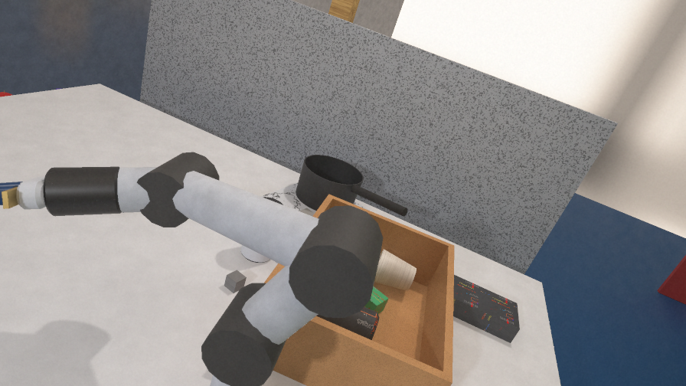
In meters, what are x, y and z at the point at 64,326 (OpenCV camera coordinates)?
(-0.399, 0.192, 0.625)

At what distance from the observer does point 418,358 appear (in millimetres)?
787

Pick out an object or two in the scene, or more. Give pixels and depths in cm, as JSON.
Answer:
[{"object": "pot", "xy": [337, 172], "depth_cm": 127.4}, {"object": "box", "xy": [485, 309], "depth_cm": 92.0}, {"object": "cube", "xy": [235, 281], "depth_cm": 78.1}, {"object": "cup", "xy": [394, 272], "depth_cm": 90.7}]

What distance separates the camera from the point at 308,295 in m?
0.397

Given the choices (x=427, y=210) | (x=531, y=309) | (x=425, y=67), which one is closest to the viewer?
(x=531, y=309)

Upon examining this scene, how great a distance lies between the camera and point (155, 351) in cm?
63.5

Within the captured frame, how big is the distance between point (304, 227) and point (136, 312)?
16.36 inches

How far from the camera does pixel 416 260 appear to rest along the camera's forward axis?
978mm

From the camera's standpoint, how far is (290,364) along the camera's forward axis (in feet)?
2.154

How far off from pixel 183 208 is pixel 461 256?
2.760ft

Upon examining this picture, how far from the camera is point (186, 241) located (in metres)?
0.875

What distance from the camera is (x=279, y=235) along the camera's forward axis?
433 mm

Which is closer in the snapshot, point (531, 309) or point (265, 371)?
point (265, 371)

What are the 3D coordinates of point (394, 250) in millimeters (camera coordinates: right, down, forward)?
(116, 130, 982)

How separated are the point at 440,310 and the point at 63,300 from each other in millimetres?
611

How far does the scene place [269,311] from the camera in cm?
43.3

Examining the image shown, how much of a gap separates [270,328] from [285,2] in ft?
3.933

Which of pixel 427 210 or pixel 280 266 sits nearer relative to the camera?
pixel 280 266
